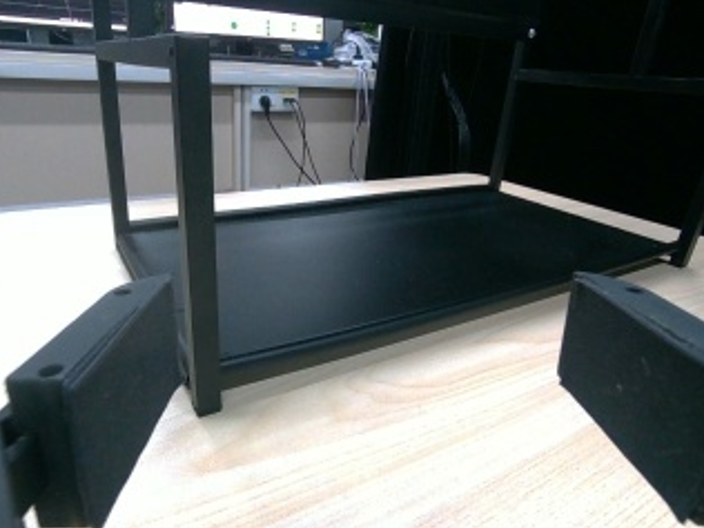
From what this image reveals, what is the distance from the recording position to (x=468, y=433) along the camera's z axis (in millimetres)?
239

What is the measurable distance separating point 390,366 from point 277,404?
74 mm

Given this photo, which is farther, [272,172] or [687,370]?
[272,172]

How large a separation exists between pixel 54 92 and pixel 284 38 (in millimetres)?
838

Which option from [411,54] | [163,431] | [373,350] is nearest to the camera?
[163,431]

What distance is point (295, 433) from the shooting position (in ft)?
0.740

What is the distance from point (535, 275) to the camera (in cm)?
40.2

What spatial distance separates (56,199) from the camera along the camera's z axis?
1319 mm

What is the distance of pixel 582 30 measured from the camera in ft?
3.418

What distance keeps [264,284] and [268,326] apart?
0.193 ft

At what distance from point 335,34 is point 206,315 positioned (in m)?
1.929

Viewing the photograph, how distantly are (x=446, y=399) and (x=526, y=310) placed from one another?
14.2cm

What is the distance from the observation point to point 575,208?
2.294ft

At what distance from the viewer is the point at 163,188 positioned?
1480 mm

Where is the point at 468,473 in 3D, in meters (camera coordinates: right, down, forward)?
(0.051, 0.092, 0.214)

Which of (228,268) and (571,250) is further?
(571,250)

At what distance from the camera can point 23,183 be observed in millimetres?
1259

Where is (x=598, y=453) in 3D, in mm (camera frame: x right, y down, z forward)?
(117, 90, 234)

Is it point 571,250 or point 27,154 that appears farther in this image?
point 27,154

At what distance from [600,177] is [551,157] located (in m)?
0.128

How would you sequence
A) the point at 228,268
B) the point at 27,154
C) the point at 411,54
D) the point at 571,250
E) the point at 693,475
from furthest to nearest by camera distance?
the point at 411,54
the point at 27,154
the point at 571,250
the point at 228,268
the point at 693,475

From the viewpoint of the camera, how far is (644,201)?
3.198ft

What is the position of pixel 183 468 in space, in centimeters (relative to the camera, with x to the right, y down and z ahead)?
(-7.0, 8.6, 19.8)
